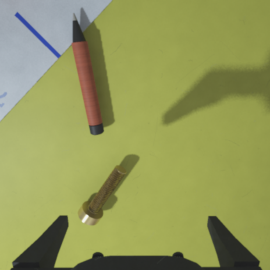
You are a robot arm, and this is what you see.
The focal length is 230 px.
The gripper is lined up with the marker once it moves four centimetres left and eight centimetres up.
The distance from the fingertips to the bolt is nine centimetres.
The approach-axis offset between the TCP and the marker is six centimetres.
